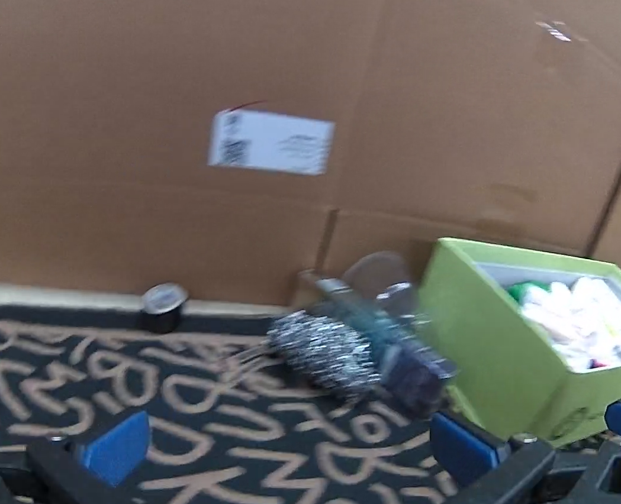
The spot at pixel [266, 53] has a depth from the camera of 27.6 centimeters.
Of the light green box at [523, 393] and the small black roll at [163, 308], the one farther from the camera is the small black roll.
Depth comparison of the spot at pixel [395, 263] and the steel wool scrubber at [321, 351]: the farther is the spot at pixel [395, 263].
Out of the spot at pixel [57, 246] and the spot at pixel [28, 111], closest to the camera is the spot at pixel [28, 111].
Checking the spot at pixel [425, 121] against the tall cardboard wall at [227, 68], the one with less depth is the tall cardboard wall at [227, 68].
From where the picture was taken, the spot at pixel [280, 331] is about 28.9 centimeters away.
